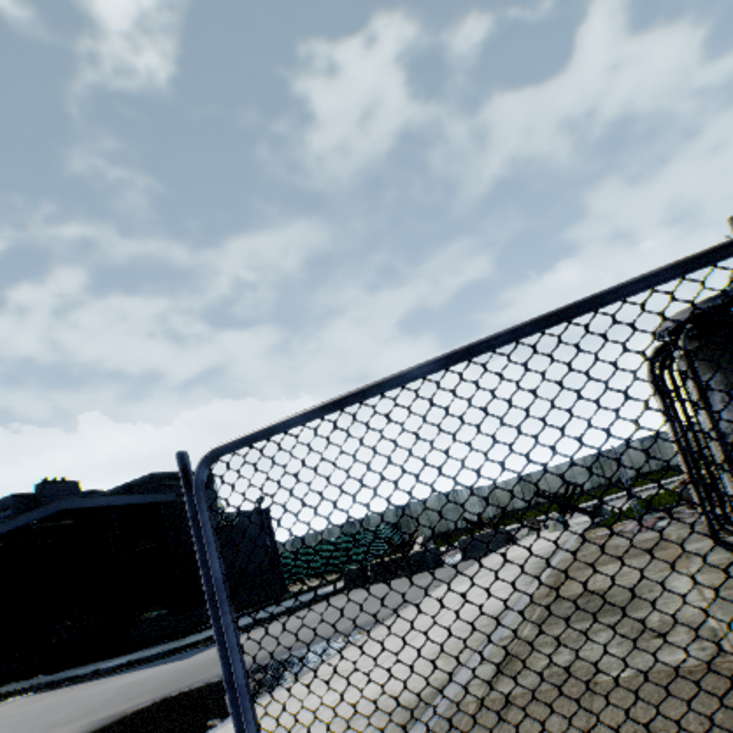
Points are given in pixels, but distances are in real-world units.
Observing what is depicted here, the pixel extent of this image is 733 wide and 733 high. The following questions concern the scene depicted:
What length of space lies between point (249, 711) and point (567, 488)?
67.3 feet

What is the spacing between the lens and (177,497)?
86.9 feet

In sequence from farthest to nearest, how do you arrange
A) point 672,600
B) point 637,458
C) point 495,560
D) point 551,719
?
point 637,458 → point 495,560 → point 672,600 → point 551,719

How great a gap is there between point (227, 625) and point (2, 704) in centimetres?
2022

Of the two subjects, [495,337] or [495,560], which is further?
[495,560]

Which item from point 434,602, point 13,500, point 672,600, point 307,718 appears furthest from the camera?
point 13,500

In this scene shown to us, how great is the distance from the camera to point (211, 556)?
278cm

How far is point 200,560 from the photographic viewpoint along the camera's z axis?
281 centimetres

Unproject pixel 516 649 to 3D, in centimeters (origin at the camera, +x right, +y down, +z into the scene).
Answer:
(158, 301, 548)

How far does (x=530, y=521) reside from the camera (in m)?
23.2

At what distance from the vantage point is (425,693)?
4889mm

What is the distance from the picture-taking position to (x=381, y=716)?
181 inches

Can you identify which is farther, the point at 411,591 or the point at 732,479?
the point at 411,591

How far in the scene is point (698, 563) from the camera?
7.05 metres

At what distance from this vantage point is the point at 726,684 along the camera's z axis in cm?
325

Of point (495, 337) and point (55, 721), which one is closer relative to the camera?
point (495, 337)

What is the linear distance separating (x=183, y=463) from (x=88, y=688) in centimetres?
1576

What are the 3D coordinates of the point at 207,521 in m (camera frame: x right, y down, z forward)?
(-0.80, 0.82, 2.84)

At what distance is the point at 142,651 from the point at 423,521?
2503 cm

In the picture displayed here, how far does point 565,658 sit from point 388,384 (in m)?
3.80

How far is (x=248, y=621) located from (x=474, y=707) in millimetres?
16678

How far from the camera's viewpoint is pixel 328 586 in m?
25.5

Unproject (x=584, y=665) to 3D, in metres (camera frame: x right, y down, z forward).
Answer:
(1.86, 2.56, 4.39)
